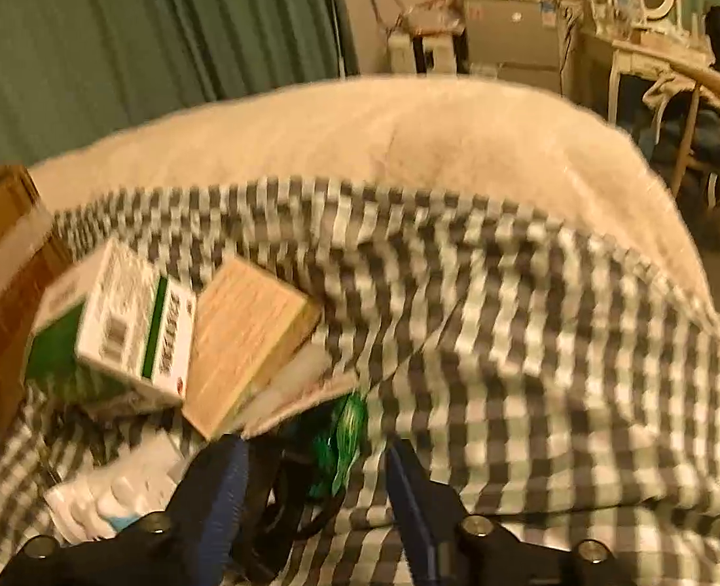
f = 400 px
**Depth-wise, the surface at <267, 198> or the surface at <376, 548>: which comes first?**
surface at <376, 548>

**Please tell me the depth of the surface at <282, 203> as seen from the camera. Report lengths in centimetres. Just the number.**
27.4

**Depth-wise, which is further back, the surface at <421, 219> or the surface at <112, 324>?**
surface at <421, 219>

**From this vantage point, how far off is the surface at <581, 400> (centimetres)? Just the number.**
15.8

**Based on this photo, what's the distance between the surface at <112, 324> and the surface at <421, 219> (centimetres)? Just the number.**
18.6

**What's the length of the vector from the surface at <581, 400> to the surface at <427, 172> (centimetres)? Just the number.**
17.6

